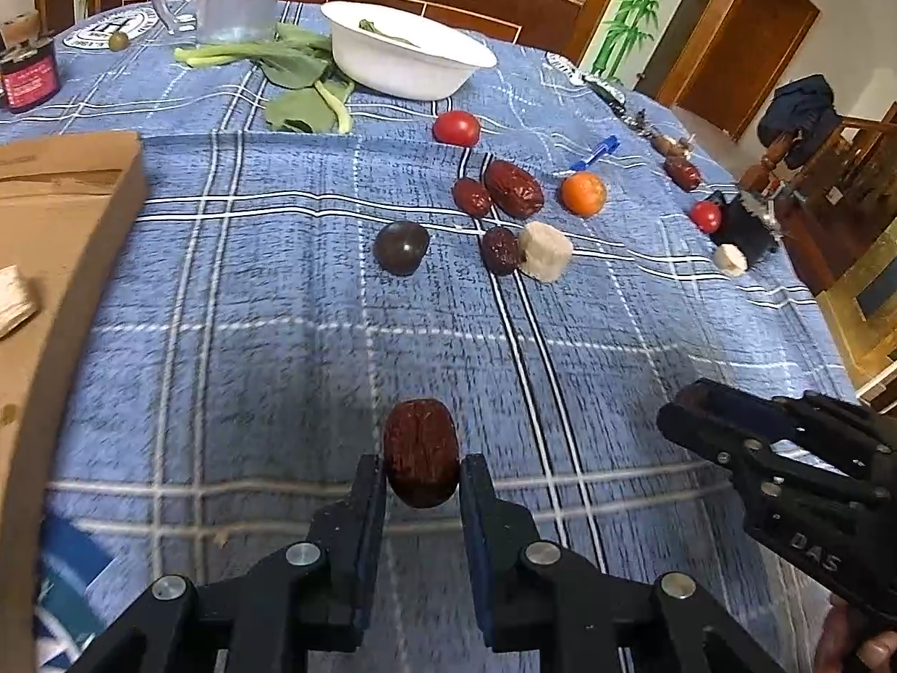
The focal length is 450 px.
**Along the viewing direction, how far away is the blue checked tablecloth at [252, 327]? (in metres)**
0.175m

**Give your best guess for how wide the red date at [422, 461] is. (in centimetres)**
2.1cm

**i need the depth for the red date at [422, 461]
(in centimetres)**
11.6cm

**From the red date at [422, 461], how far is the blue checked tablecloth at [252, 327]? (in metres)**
0.100m

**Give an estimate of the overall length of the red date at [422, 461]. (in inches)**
1.2in

